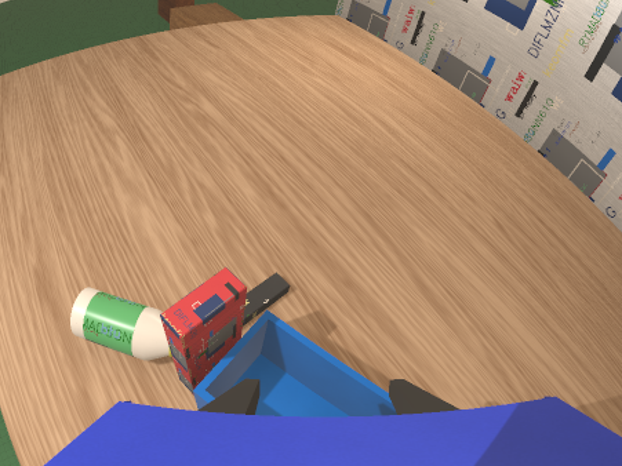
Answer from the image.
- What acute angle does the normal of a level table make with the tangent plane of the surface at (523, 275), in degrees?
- 90°.
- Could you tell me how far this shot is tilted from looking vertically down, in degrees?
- 42°.
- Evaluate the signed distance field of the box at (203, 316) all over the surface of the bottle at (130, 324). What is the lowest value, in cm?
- 0.6 cm.
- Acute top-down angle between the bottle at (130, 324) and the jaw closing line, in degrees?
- 9°.
